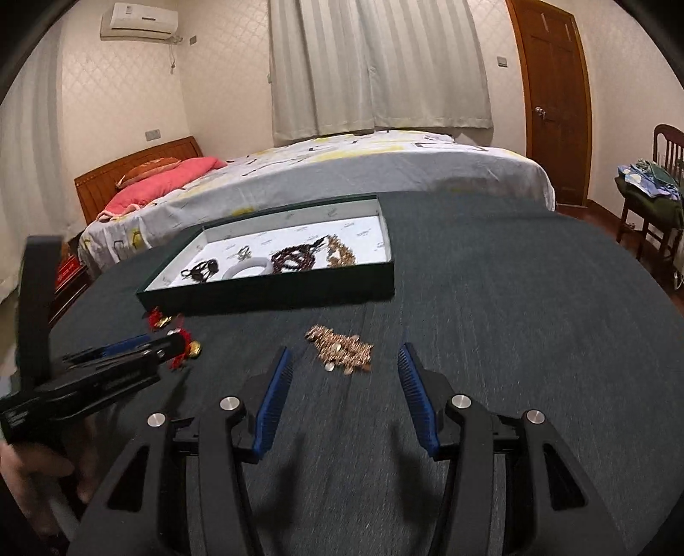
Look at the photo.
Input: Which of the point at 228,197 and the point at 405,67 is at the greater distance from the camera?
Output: the point at 405,67
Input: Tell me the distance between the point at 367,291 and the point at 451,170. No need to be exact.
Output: about 0.47 meters
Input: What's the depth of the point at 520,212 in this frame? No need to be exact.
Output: about 0.35 meters
